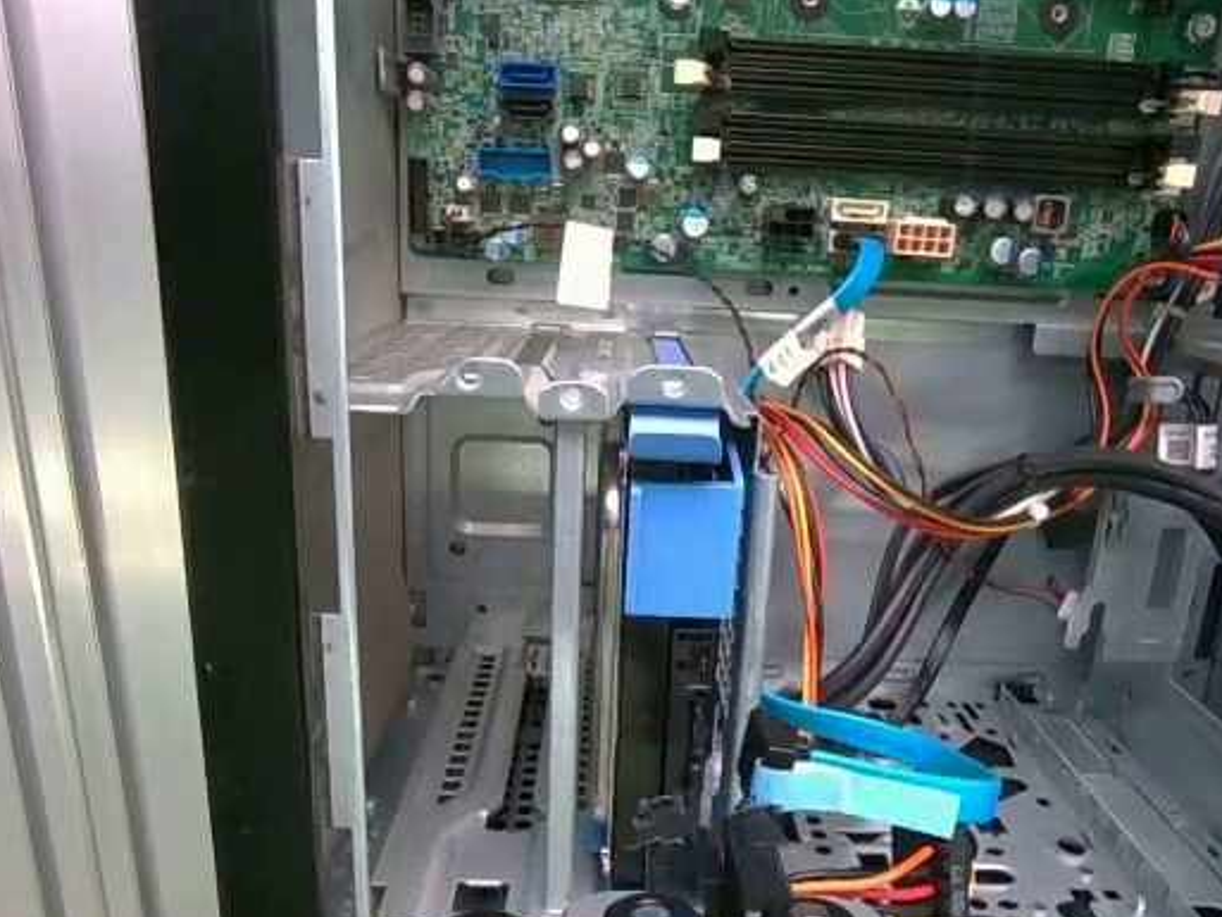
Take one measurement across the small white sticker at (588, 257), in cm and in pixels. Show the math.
True size ≈ 2.3 cm
Opposite edges: (581, 308), (593, 225)
Size in the image = √((593 − 581)² + (308 − 225)²) = 84 px
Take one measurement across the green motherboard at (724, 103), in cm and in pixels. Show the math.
True size ≈ 23.7 cm
Opposite edges: (406, 103), (1211, 103)
Size in the image = 1211 − 406 = 805 px
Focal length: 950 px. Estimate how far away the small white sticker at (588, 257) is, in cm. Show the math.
Distance = focal length × true size ÷ size in the image = 950 × 2.3 ÷ 84 = 26.0 cm
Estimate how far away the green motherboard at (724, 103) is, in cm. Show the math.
Distance = focal length × true size ÷ size in the image = 950 × 23.7 ÷ 805 = 28.0 cm
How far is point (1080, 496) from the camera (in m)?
0.295
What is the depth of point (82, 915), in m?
0.389
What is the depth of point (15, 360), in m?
0.323
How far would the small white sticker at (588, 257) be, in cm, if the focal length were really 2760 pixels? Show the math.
Distance = focal length × true size ÷ size in the image = 2760 × 2.3 ÷ 84 = 75.6 cm
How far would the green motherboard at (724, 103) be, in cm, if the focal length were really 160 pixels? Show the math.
Distance = focal length × true size ÷ size in the image = 160 × 23.7 ÷ 805 = 4.7 cm
